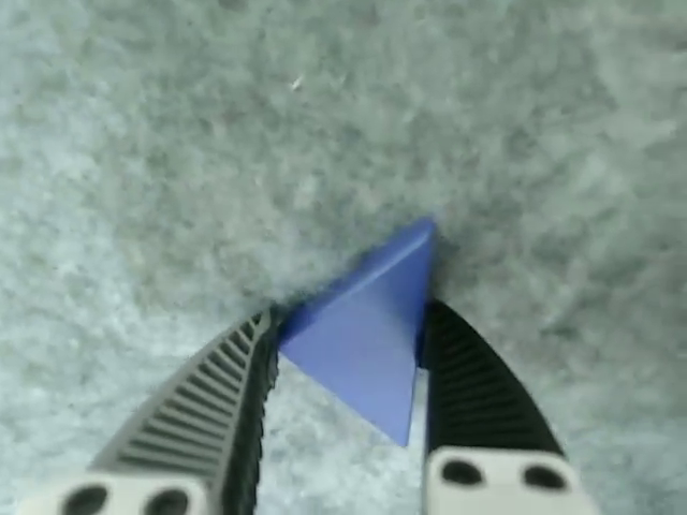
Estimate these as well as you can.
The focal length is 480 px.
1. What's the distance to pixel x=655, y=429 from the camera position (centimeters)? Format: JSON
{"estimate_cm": 15.0}
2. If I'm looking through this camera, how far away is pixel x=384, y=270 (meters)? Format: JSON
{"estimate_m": 0.111}
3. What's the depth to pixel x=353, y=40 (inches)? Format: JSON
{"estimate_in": 3.7}
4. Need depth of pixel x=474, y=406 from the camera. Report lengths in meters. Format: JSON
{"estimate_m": 0.092}
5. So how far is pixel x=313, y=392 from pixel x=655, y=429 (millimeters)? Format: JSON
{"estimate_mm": 107}
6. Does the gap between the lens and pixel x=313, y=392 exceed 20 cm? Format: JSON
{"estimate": false}
